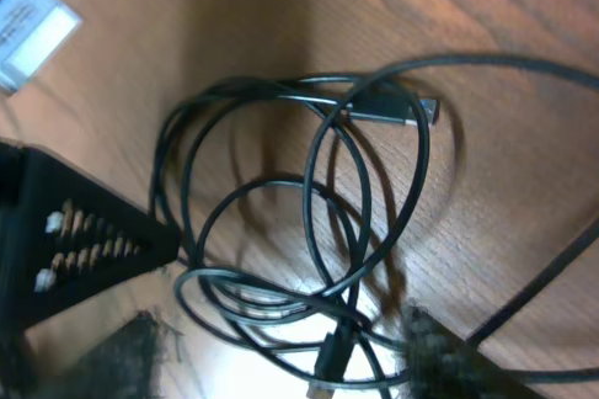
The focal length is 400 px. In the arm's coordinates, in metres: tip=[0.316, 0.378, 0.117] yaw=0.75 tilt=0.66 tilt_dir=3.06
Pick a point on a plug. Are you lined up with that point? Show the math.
Plug: pixel (336, 351)
Going straight down, the gripper lands at: (383, 279)
Error right in the image ≈ -0.012 m
Error up in the image ≈ -0.028 m
Image right, in the arm's axes = (cos(yaw), sin(yaw)) = (cos(0.75), sin(0.75)) = (0.732, 0.682)
Image up, in the arm's axes = (-sin(yaw), cos(yaw)) = (-0.682, 0.732)
Move = error right × image right + error up × image up = -0.012 × (0.732, 0.682) + (-0.028) × (-0.682, 0.732) = (0.010, -0.029) m
New position = tip + move = (0.316, 0.378) + (0.010, -0.029) = (0.326, 0.349) m
Length of the move = √(0.010² + (-0.029)²) = 0.031 m
Lined up (within 0.02 m)? 0.031 ≥ 0.02, so no
